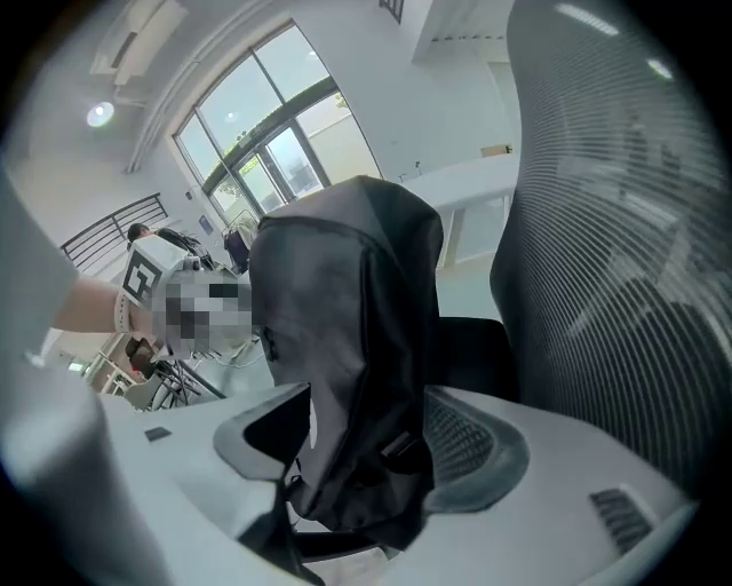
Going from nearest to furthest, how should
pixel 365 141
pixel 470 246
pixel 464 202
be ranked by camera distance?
pixel 464 202 < pixel 470 246 < pixel 365 141

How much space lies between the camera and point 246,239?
9.558 ft

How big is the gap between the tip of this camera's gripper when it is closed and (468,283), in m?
0.552

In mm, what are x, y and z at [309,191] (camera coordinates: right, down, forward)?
(-1050, -2012, 2867)

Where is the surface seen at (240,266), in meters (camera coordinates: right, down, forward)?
(-2.666, -0.698, 3.209)

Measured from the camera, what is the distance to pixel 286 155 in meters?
2.425

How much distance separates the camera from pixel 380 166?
2.388 metres

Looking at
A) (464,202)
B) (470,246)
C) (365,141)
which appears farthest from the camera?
(365,141)

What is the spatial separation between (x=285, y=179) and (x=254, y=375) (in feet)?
10.758

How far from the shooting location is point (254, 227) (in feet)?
9.563

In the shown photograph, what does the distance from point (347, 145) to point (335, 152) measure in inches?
9.01

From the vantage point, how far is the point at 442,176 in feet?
1.532

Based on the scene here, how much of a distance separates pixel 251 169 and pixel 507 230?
409.0 cm

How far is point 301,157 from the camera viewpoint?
246.6cm

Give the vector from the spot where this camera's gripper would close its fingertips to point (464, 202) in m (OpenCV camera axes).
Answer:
(0.145, -0.187, 0.096)

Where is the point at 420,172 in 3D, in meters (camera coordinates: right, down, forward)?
(0.884, -2.032, 2.348)

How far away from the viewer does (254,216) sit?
9.692ft

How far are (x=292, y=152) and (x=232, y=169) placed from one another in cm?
132.2

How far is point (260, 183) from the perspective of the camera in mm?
2693

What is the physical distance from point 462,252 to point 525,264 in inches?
16.39

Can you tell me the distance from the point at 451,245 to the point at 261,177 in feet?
12.367

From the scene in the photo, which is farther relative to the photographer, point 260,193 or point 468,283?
point 260,193

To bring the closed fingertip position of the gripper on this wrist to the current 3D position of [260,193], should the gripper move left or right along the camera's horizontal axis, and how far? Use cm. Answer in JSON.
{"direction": "left", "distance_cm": 208.0}

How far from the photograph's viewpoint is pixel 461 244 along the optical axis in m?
0.516

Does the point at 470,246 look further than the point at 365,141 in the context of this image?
No
